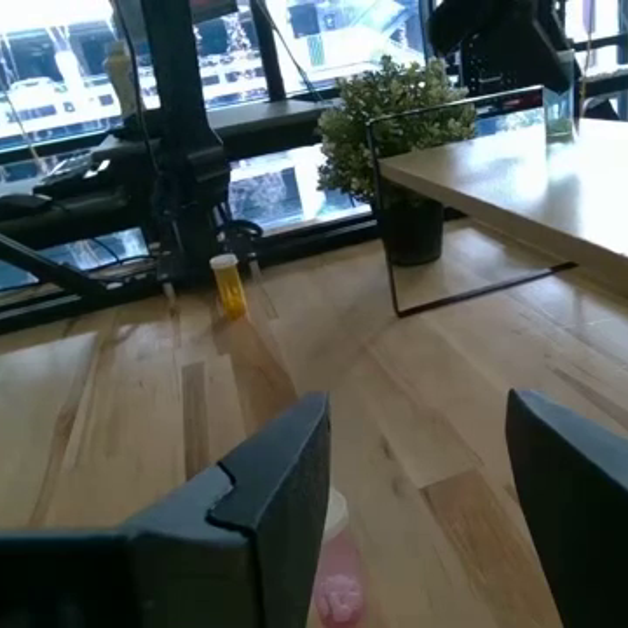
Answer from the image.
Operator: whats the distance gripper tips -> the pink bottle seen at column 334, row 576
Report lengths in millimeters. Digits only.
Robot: 210
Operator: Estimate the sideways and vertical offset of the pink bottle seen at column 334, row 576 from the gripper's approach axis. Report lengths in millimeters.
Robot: left 30, down 167
